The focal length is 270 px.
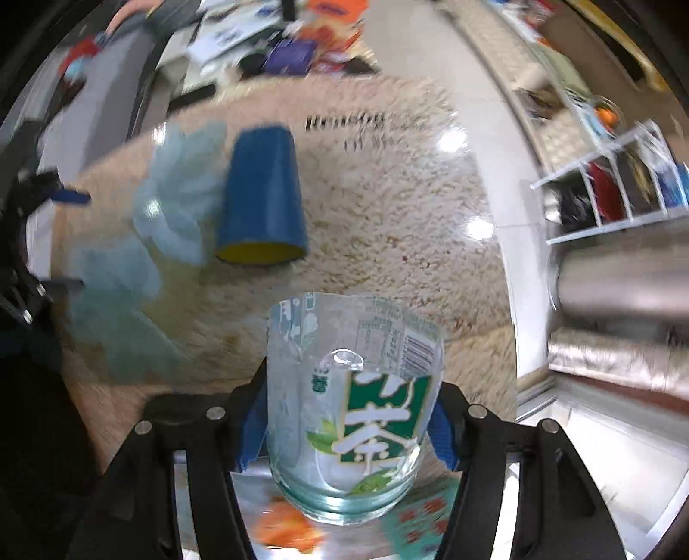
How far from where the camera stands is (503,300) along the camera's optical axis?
306 millimetres

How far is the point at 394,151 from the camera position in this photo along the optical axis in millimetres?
300

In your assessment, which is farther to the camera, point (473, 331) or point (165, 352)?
point (473, 331)

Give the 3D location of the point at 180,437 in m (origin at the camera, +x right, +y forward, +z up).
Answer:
(-0.054, 0.064, -0.047)

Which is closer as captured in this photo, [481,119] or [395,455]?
[395,455]

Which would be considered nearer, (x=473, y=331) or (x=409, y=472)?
(x=409, y=472)

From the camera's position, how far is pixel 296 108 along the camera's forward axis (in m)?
0.287

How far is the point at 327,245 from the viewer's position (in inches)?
10.98

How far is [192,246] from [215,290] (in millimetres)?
60

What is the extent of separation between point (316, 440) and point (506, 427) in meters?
0.064

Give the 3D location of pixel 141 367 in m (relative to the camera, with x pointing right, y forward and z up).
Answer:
(-0.247, 0.236, -0.089)

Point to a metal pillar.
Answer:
(624, 279)

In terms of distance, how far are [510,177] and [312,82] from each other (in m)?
1.304

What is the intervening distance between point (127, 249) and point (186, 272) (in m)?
0.102

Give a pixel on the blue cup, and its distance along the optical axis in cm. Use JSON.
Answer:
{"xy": [263, 194], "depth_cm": 20.5}

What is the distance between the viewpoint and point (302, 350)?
8.1cm

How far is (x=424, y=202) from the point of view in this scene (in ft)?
0.982

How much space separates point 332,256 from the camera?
0.278 metres

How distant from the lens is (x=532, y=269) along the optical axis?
1096 millimetres

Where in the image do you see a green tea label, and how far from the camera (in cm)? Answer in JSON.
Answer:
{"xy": [353, 405], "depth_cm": 7.0}
